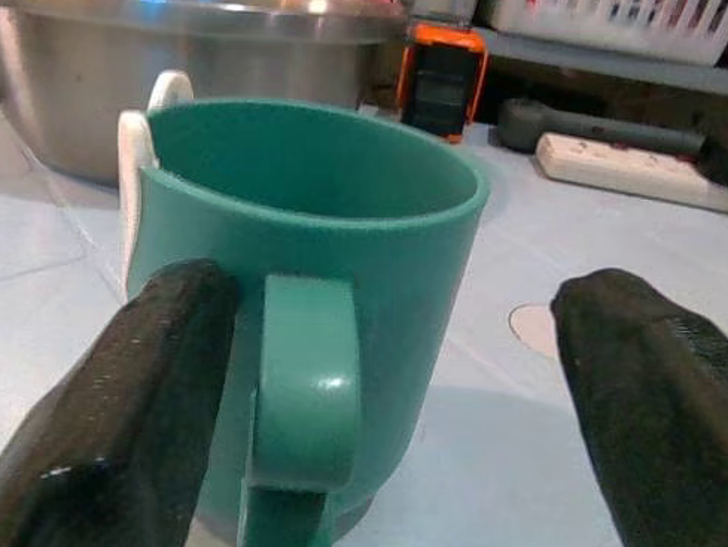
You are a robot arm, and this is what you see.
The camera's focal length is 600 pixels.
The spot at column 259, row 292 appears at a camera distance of 10.4 cm.
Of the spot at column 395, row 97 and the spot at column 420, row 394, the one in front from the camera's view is the spot at column 420, row 394.
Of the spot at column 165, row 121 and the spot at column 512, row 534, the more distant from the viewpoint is the spot at column 512, row 534.
